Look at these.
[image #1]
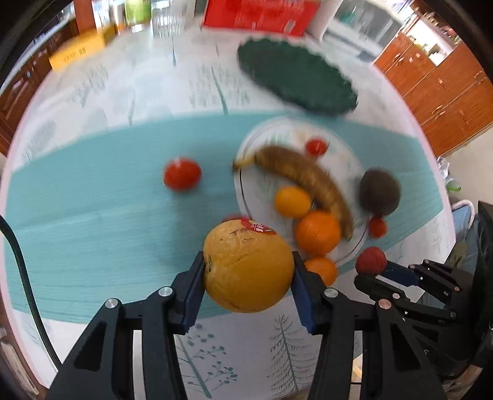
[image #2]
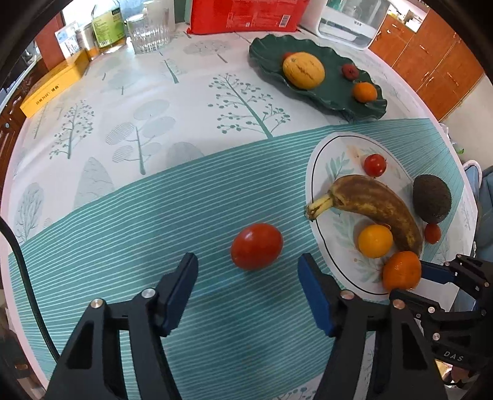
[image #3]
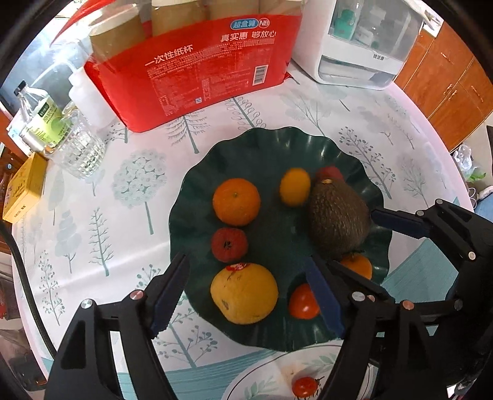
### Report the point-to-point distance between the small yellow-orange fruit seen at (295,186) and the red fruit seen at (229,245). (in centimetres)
8.1

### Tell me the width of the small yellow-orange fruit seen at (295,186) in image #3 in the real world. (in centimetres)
3.0

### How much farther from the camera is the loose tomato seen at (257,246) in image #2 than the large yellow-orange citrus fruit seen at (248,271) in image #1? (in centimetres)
2.7

